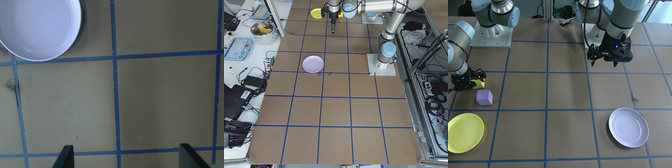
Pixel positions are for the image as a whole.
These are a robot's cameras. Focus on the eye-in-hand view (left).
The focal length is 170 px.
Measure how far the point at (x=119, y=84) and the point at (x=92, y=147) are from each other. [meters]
~0.175 m

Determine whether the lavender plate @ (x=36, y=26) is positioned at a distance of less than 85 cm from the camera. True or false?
True

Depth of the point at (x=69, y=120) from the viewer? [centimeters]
~42.9 cm

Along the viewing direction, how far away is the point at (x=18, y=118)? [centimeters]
~43.2 cm

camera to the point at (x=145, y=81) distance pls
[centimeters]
~41.1 cm

